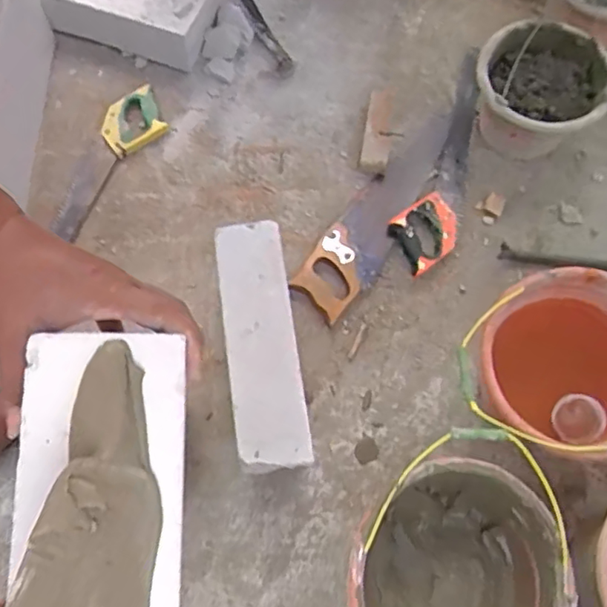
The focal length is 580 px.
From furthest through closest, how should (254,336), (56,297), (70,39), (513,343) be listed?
(70,39)
(513,343)
(254,336)
(56,297)

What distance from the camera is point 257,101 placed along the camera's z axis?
1226 mm

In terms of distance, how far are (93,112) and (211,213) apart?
0.356 m

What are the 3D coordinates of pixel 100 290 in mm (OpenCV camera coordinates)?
(-138, -9, 394)

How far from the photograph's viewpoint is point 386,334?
3.382 feet

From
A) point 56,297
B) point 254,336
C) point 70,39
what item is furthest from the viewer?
point 70,39

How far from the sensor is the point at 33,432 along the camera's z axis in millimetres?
356

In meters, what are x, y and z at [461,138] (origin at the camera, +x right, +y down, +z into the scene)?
(0.312, -0.325, 1.146)

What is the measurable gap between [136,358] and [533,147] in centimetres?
100.0

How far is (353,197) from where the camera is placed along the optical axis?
1084 mm

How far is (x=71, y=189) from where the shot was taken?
1122 millimetres

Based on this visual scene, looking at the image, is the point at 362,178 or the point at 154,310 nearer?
the point at 154,310

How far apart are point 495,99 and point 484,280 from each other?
31.7 cm

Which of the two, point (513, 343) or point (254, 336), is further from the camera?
point (513, 343)

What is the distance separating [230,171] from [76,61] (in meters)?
0.427

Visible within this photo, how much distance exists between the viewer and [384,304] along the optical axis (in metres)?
1.049

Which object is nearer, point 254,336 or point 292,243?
point 254,336

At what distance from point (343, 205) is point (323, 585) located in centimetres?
64.1

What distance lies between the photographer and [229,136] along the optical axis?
1144 millimetres

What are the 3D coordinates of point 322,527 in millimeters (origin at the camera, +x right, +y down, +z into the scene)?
(30, 352, 915)

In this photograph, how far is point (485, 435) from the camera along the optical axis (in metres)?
0.777

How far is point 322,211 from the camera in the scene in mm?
1080

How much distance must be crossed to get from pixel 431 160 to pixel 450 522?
26.55 inches
